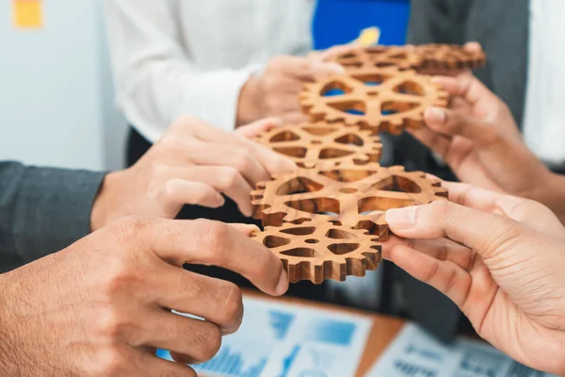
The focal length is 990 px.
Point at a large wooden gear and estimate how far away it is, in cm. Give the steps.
Location: (342, 196)
Endpoints: (251, 202), (445, 190)
Size in the image = √((445 − 251)² + (202 − 190)²) = 194 px
True size ≈ 10.3 cm
Depth = focal length × true size / size in the image = 990 × 10.3 / 194 = 52.6 cm
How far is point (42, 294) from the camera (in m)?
0.45
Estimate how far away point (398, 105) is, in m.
0.63
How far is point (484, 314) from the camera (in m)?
0.53
